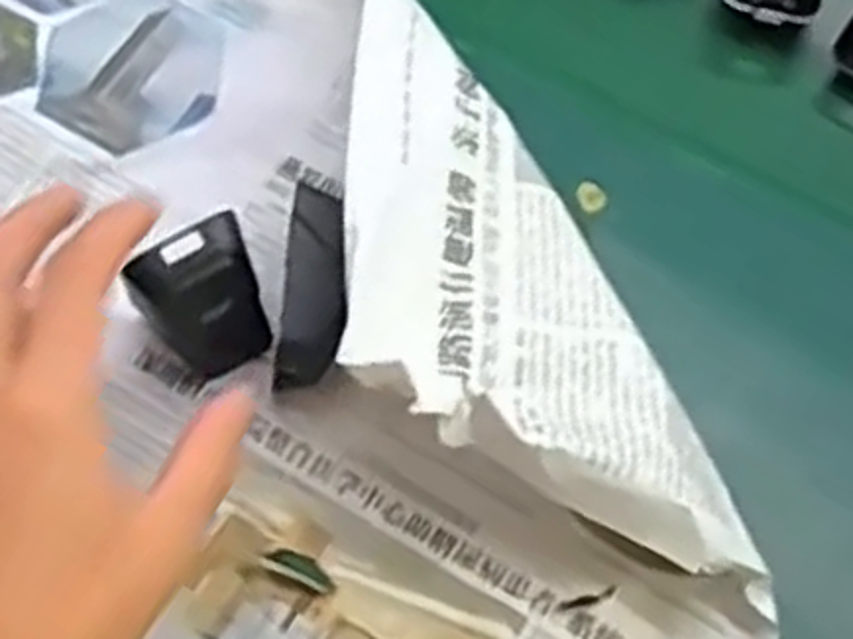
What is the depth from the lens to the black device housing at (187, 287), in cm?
44.8
